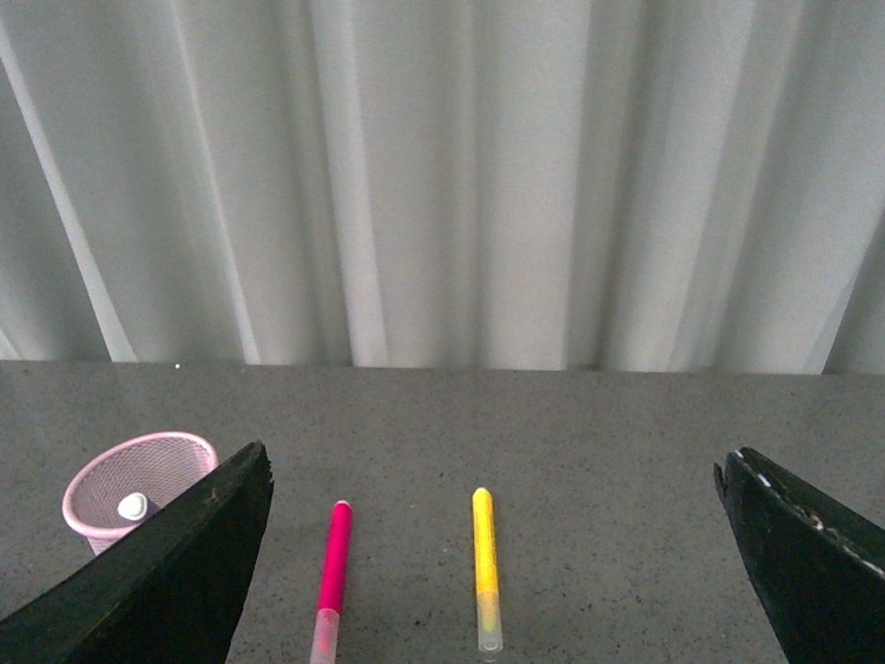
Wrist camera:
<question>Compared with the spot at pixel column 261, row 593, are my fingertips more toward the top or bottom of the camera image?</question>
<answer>Top.</answer>
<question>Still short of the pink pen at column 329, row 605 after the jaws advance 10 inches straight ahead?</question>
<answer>No.</answer>
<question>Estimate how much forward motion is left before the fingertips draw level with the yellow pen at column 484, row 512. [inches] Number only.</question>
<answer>9</answer>
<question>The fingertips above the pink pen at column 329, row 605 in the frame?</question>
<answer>Yes.</answer>
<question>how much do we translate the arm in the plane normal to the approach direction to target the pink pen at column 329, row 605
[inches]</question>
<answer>3 left and 11 down</answer>
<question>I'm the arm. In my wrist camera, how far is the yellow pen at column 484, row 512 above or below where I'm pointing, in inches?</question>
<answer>11 down</answer>
